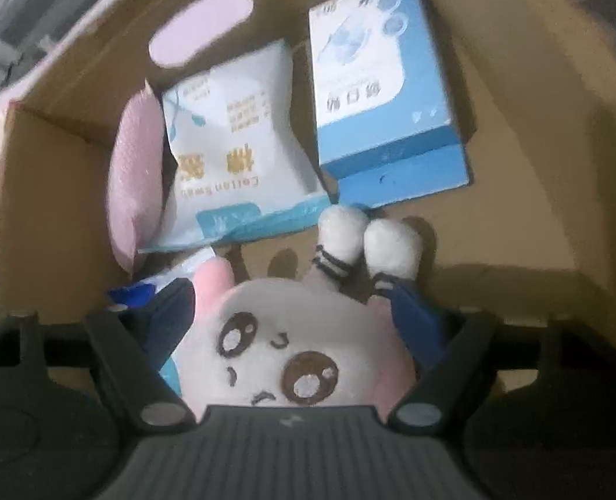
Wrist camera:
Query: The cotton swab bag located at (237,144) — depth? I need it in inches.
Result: 8.4 in
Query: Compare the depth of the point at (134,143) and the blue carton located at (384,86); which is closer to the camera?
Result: The blue carton located at (384,86)
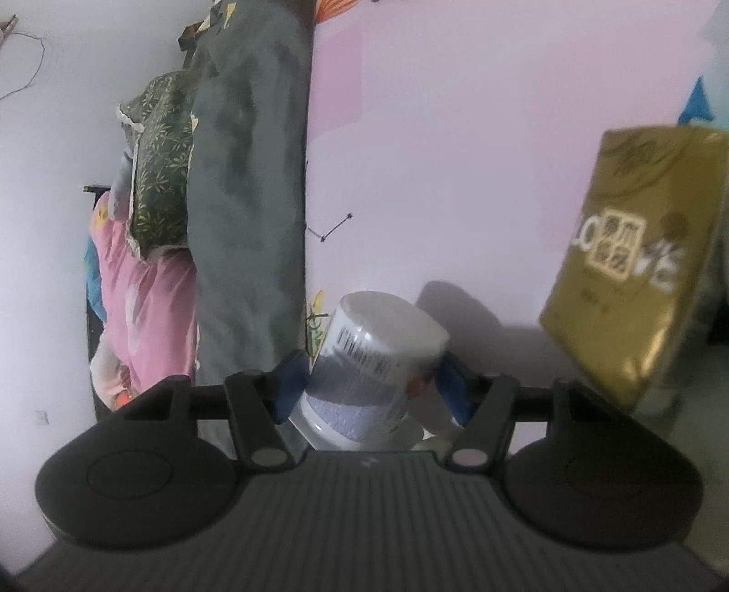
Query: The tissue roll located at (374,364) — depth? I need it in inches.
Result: 4.3 in
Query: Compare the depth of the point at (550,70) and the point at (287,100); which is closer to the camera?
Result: The point at (550,70)
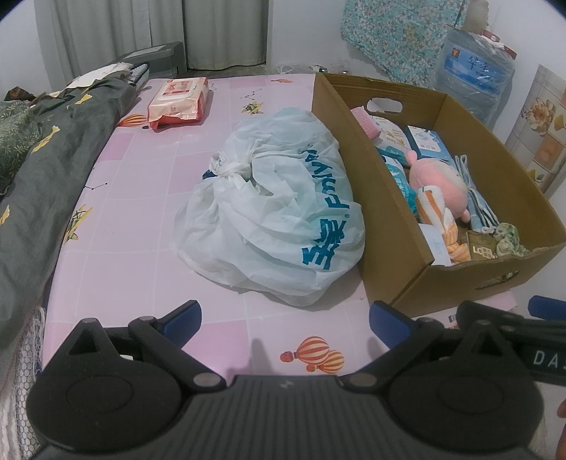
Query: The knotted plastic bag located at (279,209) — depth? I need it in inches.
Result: 8.8 in
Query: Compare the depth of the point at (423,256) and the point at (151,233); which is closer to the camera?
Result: The point at (423,256)
